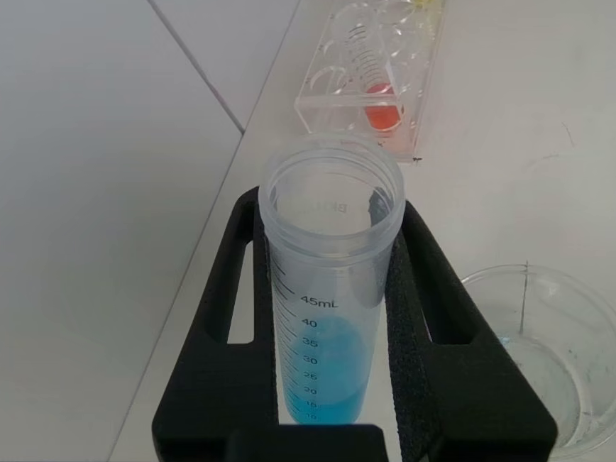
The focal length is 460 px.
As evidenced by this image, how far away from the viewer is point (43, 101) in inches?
10.77

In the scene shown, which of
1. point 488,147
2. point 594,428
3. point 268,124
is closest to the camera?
point 594,428

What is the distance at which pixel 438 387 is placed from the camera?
71 mm

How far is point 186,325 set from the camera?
0.409 metres

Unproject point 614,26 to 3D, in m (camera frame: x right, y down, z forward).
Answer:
(0.254, -0.170, 0.388)

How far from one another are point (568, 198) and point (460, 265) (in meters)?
0.090

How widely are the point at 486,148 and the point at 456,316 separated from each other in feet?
1.054

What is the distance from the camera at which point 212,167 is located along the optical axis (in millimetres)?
435

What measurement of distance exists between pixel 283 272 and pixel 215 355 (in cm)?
3.5

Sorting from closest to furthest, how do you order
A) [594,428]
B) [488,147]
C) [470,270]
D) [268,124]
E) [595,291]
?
[594,428] < [595,291] < [470,270] < [488,147] < [268,124]

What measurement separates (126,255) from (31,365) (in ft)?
0.328

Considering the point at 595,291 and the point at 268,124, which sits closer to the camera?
the point at 595,291

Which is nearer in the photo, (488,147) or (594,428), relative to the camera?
(594,428)

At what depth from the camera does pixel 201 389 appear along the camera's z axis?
7.1 cm

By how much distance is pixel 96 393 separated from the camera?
0.338m

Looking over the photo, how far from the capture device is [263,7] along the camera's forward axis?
484 mm

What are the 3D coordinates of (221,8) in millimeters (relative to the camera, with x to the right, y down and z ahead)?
(-82, -209, 420)

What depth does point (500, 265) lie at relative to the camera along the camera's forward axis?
0.329 m

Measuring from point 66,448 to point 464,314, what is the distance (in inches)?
13.28

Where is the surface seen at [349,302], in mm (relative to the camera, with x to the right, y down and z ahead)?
(10, 17, 113)

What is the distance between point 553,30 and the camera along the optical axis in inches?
15.99

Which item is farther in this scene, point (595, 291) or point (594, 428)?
point (595, 291)

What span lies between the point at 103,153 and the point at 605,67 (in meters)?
0.394
